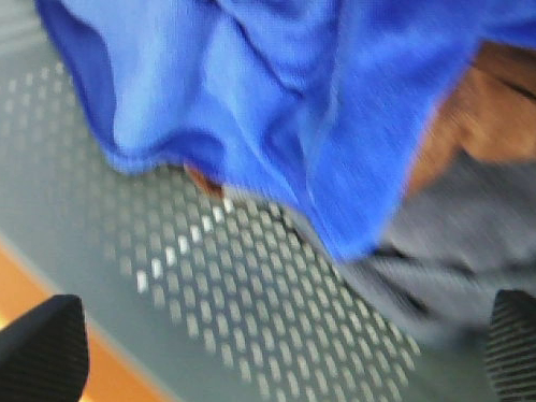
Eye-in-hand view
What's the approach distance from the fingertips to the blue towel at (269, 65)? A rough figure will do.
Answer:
Estimated 14 cm.
